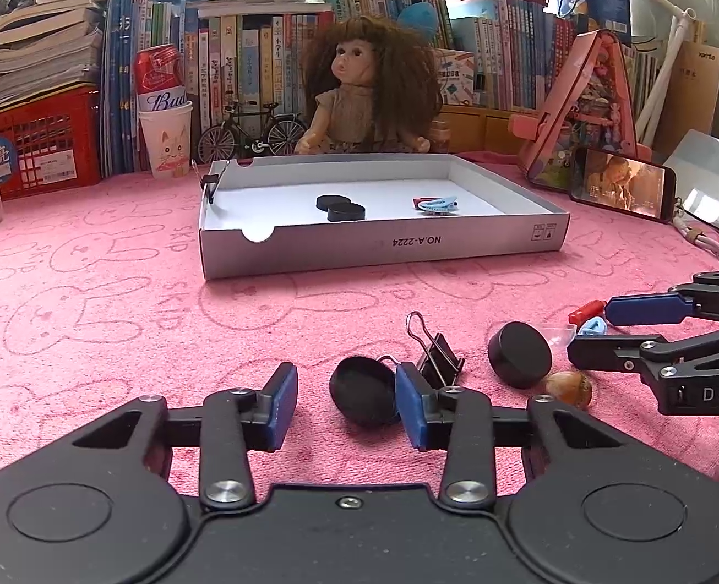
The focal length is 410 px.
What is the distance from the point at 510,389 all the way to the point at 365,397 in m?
0.075

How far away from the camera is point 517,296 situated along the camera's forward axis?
0.876 feet

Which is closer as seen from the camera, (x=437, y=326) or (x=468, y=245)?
(x=437, y=326)

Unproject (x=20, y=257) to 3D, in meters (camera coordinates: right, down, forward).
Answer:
(-0.307, -0.027, 0.277)

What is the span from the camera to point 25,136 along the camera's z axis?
41.9cm

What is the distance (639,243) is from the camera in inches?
14.74

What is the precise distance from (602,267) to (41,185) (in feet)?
2.339

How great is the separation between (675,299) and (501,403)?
128mm

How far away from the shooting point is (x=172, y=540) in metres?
0.046

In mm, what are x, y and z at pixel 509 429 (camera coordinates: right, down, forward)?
(38, 35, 94)

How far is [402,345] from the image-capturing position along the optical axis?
214mm

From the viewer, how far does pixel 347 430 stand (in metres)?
0.162

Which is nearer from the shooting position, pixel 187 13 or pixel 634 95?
pixel 187 13

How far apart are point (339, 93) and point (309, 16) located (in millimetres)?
159

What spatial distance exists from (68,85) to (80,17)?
0.328 feet

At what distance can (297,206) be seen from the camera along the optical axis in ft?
1.299

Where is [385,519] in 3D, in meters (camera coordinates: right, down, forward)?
(0.004, 0.035, 0.055)

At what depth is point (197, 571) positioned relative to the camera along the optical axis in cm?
4.2

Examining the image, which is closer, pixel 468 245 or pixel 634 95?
pixel 468 245

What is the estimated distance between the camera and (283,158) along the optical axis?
17.80 inches

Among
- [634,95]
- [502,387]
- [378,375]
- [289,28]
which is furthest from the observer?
[634,95]

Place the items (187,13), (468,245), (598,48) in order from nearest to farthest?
(468,245), (598,48), (187,13)

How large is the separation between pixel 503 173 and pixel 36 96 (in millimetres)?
711
